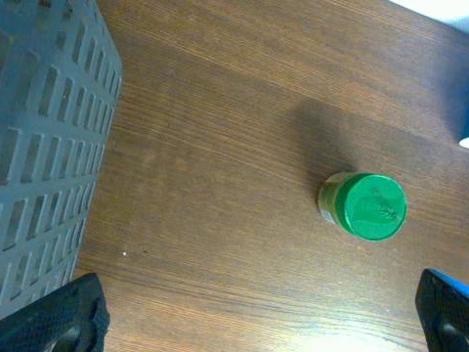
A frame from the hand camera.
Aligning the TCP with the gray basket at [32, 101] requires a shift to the left.
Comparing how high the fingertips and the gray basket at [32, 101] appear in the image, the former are lower.
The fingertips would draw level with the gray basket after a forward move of 88 millimeters.
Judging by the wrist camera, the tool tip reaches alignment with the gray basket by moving up.
